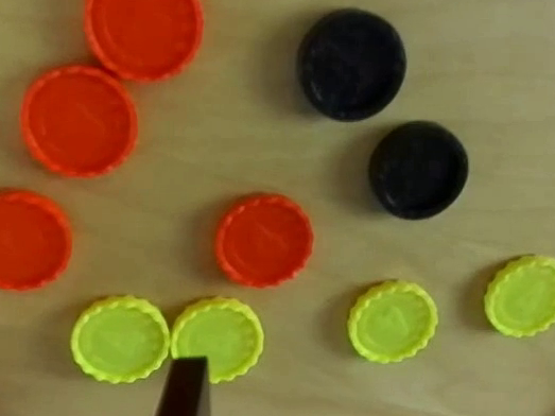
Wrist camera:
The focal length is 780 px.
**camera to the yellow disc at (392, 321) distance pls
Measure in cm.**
27.7 centimetres

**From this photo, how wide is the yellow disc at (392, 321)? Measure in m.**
0.032 metres

